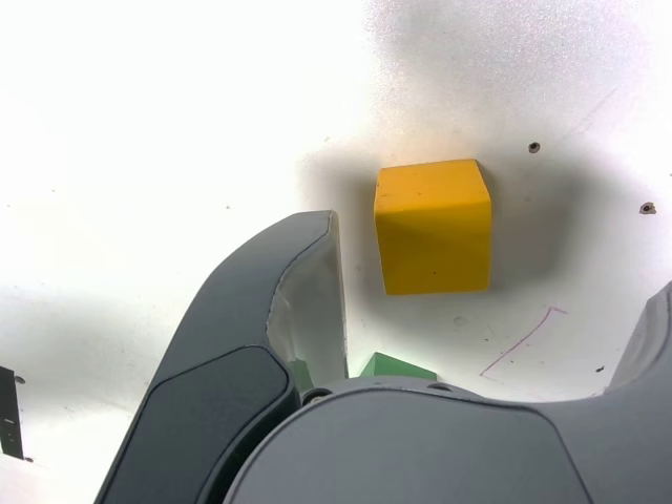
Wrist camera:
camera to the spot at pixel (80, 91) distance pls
18.0 cm.
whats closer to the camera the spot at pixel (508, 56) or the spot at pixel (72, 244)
The spot at pixel (508, 56).
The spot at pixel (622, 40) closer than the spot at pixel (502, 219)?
Yes.
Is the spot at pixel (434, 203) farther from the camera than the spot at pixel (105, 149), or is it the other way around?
The spot at pixel (105, 149).
